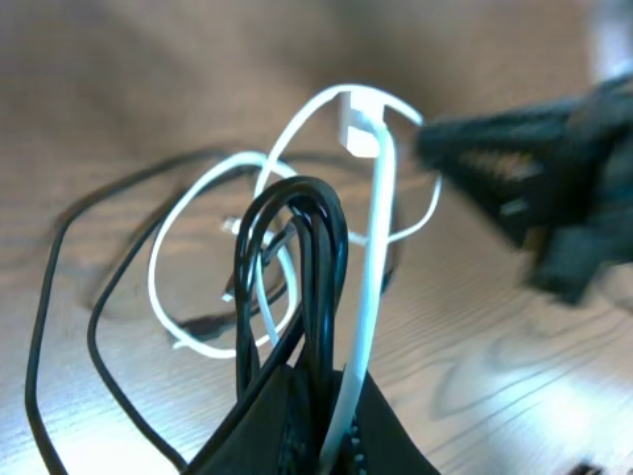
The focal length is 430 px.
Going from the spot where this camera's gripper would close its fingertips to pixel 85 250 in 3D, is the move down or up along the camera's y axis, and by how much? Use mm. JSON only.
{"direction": "up", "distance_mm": 26}

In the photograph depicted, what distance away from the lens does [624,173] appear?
0.167 m

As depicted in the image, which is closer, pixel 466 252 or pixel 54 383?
pixel 54 383

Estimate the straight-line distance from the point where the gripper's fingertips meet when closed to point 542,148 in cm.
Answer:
14.8

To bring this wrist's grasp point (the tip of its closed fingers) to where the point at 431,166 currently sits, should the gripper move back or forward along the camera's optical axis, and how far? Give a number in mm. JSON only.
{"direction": "forward", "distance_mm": 137}

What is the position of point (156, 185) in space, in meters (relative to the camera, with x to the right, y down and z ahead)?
(-0.114, -0.037, 0.307)

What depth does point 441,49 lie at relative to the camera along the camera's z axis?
0.477 m

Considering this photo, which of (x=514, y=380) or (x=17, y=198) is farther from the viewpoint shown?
(x=514, y=380)

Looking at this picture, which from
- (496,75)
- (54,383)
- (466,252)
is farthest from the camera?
(496,75)

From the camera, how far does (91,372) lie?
274mm

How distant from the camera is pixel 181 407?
0.981 ft

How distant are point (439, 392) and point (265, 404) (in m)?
0.392

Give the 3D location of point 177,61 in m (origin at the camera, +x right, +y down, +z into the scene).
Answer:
(-0.105, -0.133, 0.323)

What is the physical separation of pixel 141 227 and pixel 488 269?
36.4 cm

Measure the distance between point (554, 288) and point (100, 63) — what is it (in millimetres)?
311

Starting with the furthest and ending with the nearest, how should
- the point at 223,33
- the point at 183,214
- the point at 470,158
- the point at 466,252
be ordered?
the point at 466,252, the point at 223,33, the point at 183,214, the point at 470,158

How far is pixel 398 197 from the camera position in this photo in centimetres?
42.1

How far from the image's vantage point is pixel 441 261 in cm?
44.1

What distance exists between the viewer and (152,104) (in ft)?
1.020

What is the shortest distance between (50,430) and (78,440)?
0.017 metres

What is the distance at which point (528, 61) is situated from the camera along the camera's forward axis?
56.3 centimetres

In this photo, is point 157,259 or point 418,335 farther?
point 418,335

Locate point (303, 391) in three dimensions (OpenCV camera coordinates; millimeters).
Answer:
(-2, 30, 83)

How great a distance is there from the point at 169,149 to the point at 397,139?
0.732 ft

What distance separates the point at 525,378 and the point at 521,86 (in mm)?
364

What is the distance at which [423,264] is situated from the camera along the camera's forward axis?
0.428 meters

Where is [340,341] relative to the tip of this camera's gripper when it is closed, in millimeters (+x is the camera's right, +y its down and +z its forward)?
(21, 55, 273)
